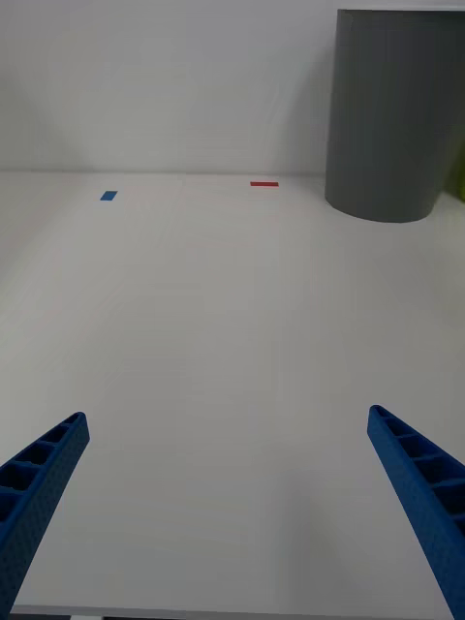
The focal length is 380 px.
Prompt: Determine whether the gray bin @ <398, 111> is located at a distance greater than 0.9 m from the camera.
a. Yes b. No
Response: b. No

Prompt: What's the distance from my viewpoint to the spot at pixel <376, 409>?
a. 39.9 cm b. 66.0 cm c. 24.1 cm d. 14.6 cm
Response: d. 14.6 cm

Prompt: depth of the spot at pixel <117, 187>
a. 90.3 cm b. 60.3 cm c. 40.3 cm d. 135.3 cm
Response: b. 60.3 cm

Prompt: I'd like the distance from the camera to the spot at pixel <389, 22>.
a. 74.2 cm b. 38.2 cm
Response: b. 38.2 cm

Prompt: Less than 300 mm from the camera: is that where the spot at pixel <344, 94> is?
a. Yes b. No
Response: b. No

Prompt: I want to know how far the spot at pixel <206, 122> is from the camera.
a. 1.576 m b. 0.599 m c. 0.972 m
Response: b. 0.599 m

